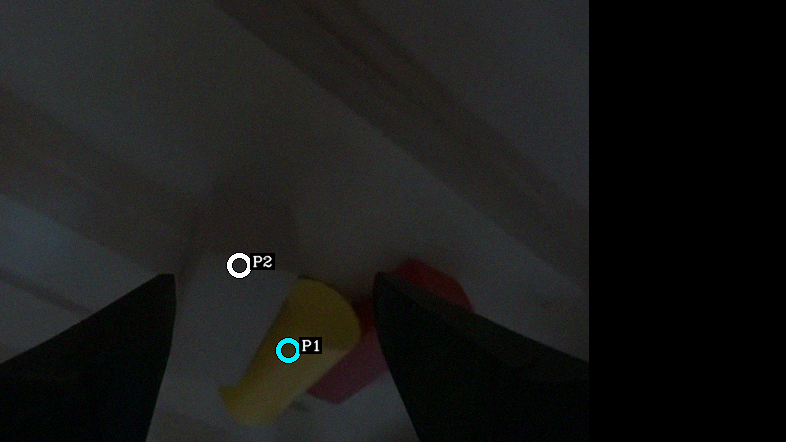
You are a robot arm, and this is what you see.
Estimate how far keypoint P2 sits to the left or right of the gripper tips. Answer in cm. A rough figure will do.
Left: 1 centimeter
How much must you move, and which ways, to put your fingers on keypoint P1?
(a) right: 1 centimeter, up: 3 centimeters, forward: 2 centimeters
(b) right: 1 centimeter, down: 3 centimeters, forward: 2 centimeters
b
